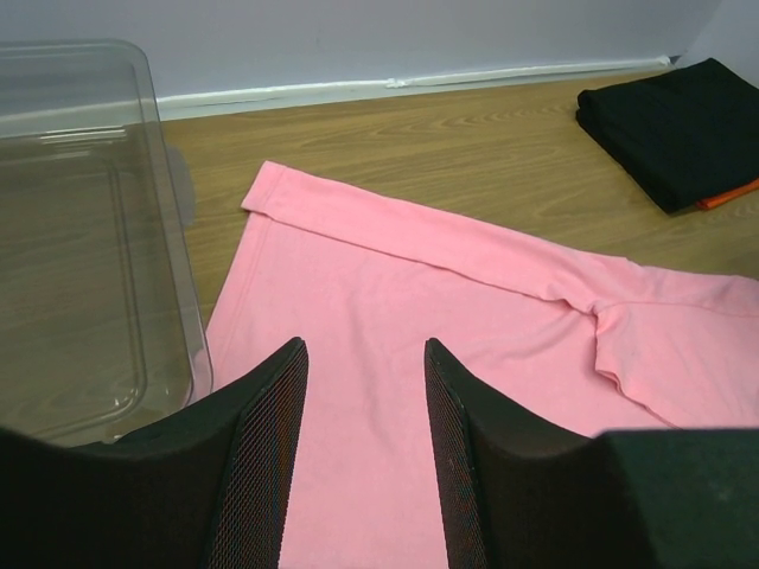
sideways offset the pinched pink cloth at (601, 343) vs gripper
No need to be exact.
right 23 cm
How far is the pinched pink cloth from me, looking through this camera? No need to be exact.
47 cm
